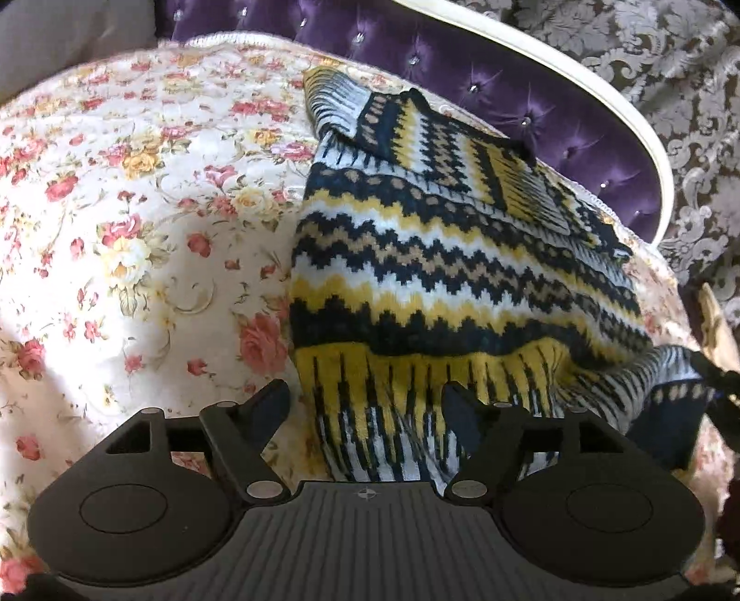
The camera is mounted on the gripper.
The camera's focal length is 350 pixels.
The quilted floral bedspread located at (137, 207) further away than the thick zigzag-knit sweater located at (440, 258)? (yes/no)
Answer: no
The spot at pixel (382, 352) further away than the spot at pixel (461, 503)? (yes/no)
Answer: yes
The spot at pixel (159, 185) further away than the spot at pixel (82, 326)? (yes/no)
Answer: yes
The spot at pixel (318, 363) further away than the spot at pixel (303, 23)? (yes/no)
Answer: no
distance from camera to the spot at pixel (565, 431)?
Answer: 7.7 centimetres
